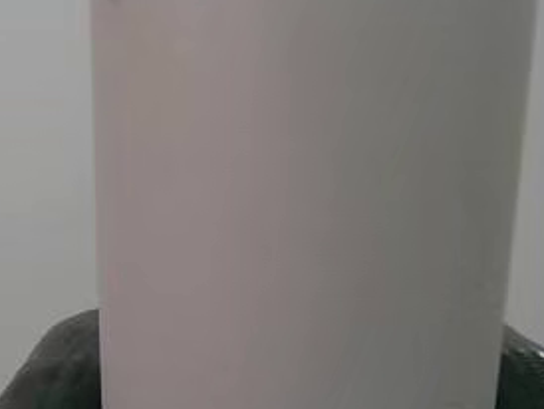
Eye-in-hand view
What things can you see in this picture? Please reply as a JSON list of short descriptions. ["large smooth pinkish-grey upright surface", "dark rounded shape at lower left", "dark shape at lower right", "pale grey background"]
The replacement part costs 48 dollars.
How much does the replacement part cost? 48 dollars
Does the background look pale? Yes, it's pale grey.
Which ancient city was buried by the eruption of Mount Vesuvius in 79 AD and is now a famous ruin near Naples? The ancient city is Pompeii.
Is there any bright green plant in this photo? No, there is no bright green plant in view.
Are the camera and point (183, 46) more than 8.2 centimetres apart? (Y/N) N.
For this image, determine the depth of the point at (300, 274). ~5.7 centimetres.
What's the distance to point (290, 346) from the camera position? ~5.7 centimetres.
